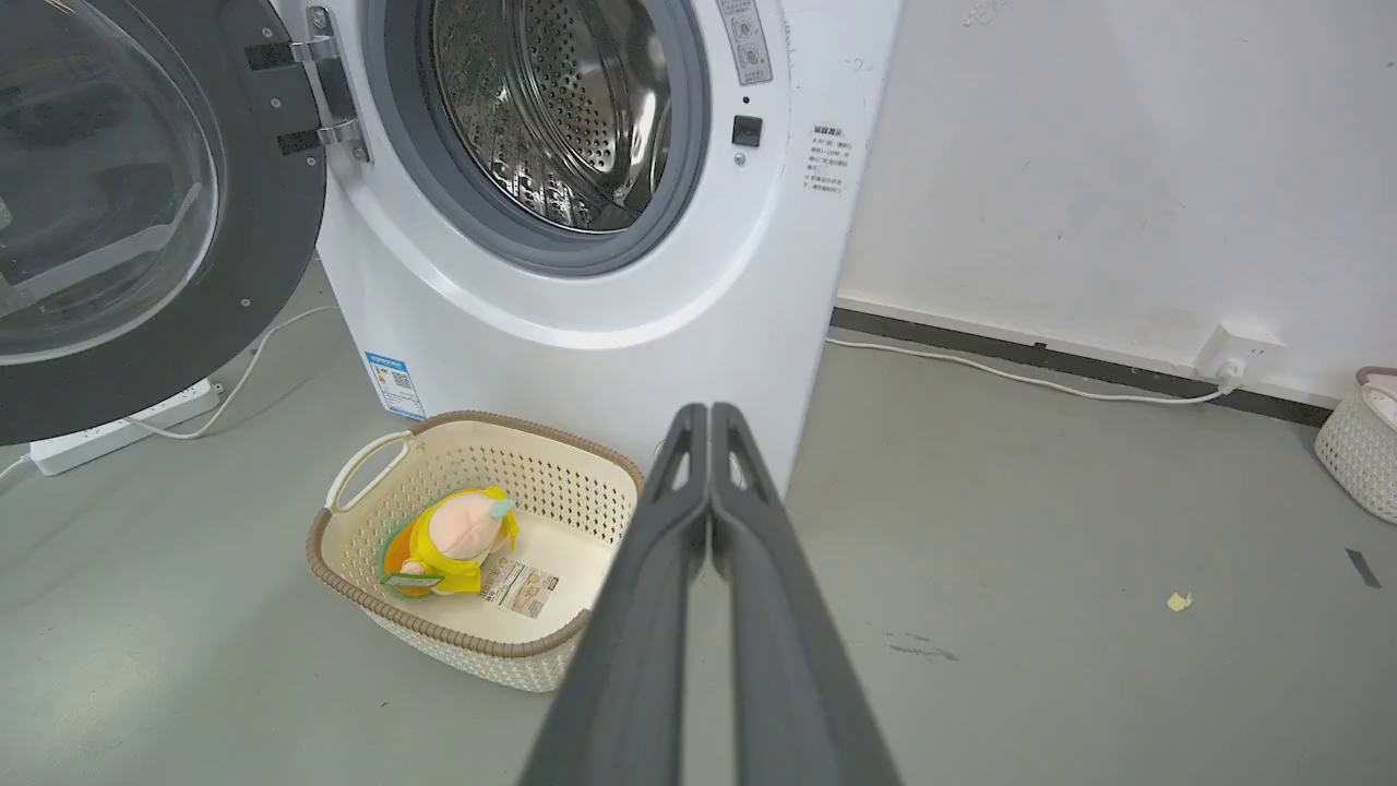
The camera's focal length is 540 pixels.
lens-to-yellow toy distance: 52.1 cm
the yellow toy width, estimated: 13.8 cm
